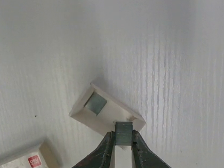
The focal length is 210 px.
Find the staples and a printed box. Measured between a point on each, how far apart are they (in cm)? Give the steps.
Staples: pixel (122, 133), depth: about 14.7 cm
Printed box: pixel (20, 162), depth: about 16.4 cm
Offset in the image plane: about 8.6 cm
Depth offset = 16.4 - 14.7 = 1.7 cm
Distance = sqrt(offset in the image plane^2 + depth offset^2) = sqrt(8.6^2 + 1.7^2) = 8.8 cm
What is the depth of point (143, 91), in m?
0.174
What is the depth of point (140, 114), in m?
0.179
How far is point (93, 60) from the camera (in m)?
0.163
